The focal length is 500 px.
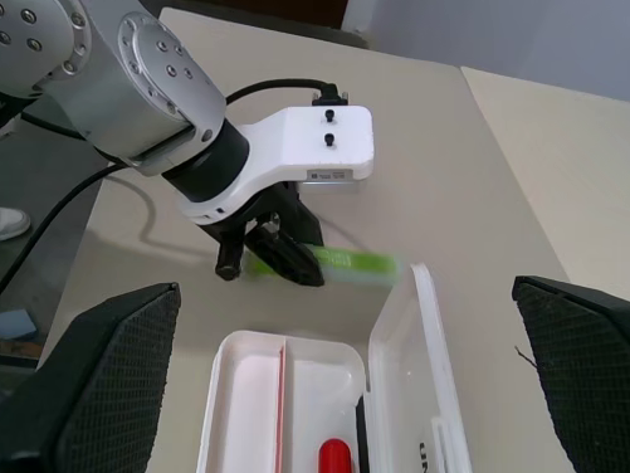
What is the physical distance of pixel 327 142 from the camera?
25.4 centimetres

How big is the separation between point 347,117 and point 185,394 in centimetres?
17.9

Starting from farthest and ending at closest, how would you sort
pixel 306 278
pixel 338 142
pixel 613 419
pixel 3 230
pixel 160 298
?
pixel 3 230
pixel 306 278
pixel 338 142
pixel 160 298
pixel 613 419

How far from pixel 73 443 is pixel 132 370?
1.9 centimetres

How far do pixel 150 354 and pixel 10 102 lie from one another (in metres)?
0.199

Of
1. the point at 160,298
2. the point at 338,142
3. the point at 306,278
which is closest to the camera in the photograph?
the point at 160,298

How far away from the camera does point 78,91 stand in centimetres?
21.2

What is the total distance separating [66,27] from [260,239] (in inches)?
5.71

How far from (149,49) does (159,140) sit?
40 millimetres

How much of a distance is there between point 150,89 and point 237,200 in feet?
0.235

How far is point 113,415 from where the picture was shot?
0.220 feet

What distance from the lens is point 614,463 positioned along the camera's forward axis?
0.070 meters

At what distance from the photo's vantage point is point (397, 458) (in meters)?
0.236

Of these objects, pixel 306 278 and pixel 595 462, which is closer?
pixel 595 462

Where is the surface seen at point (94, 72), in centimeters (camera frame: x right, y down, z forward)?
(-9.1, -6.8, 20.6)

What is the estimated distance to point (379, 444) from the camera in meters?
0.251

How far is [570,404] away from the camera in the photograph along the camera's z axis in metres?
0.082

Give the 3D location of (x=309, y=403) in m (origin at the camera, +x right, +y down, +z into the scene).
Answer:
(-0.003, 0.098, 0.285)

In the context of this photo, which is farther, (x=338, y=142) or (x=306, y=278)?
(x=306, y=278)

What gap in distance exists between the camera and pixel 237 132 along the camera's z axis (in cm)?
26.4

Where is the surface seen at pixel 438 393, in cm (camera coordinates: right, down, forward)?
(4.6, 5.9, 18.3)

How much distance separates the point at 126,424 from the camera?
0.071 meters

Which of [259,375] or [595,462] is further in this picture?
[259,375]
